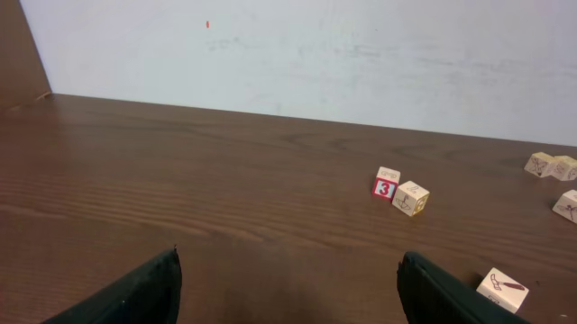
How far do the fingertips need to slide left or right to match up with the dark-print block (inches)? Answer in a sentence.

The lateral shift required before the jaws line up with the dark-print block is 7.3 in to the right.

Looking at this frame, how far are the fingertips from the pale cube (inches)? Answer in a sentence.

The gap from the gripper tips to the pale cube is around 12.1 in.

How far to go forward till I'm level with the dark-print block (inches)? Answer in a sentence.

The gripper's remaining advance to be level with the dark-print block is 4.2 in.

